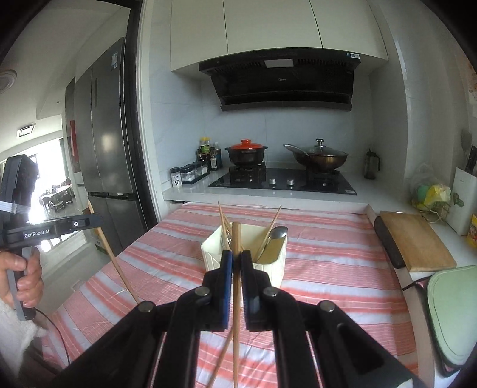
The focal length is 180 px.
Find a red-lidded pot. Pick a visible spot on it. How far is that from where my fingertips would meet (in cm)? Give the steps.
Where the fingertips would meet: pixel (236, 256), depth: about 12.9 cm
Red-lidded pot: pixel (247, 152), depth: about 96.4 cm
Ahead = object depth - fingertip depth = 96.4 - 12.9 = 83.5 cm
Right of the fingertips: about 6.6 cm
Down from the fingertips: about -32.5 cm
Straight-line distance = sqrt(ahead^2 + right^2 + down^2) = sqrt(83.5^2 + 6.6^2 + (-32.5)^2) = 89.8 cm
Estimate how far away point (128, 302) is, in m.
0.351
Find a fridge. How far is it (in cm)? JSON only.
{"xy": [103, 135], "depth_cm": 90.2}
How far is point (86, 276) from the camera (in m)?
1.432
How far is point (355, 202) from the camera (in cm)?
64.5
